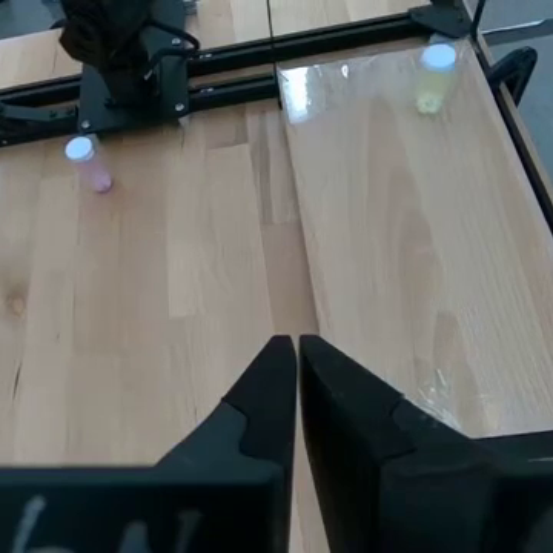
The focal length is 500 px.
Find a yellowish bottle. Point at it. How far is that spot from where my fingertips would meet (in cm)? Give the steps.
Where the fingertips would meet: at (306, 356), depth ≈ 10.9 cm
Yellowish bottle: at (437, 60), depth ≈ 41.2 cm
Forward = object depth - fingertip depth = 41.2 - 10.9 = 30.3 cm
Right of the fingertips ≈ 13.9 cm
Down from the fingertips ≈ -19.5 cm
Straight-line distance = sqrt(forward^2 + right^2 + down^2) = sqrt(30.3^2 + 13.9^2 + (-19.5)^2) = 38.6 cm
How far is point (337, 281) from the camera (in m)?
0.402
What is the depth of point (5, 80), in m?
0.630
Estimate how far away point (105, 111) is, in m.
0.553
